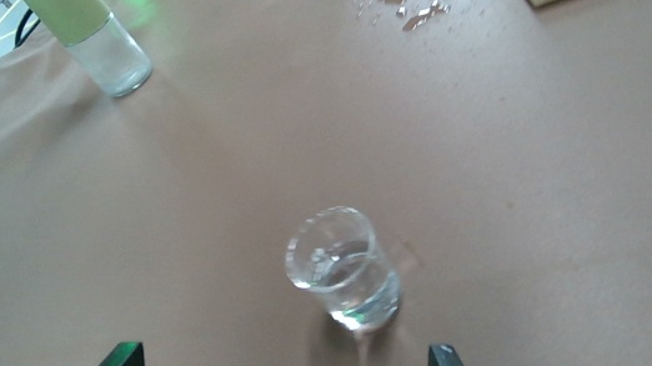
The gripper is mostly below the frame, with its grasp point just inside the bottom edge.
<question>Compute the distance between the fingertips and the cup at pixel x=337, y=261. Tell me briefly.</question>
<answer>Close to 11.9 centimeters.</answer>
